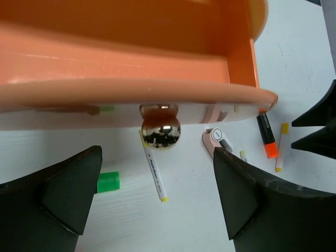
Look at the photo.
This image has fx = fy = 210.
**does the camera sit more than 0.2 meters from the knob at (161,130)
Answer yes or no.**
no

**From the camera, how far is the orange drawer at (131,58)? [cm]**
15.0 centimeters

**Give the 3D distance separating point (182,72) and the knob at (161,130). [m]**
0.076 meters

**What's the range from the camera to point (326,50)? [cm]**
66.5 centimeters

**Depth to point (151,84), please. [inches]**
2.9 inches

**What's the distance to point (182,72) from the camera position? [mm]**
169 millimeters

